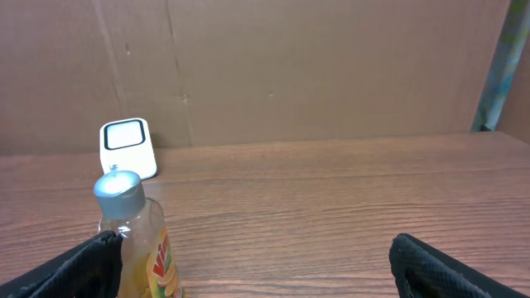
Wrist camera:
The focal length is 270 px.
Q1. Along the approach vector, what's the offset from the TCP to the bottle?
A1. Roughly 0.080 metres

Q2. How far is the bottle displaced sideways from the gripper fingers?
A2. Left 0.092 metres

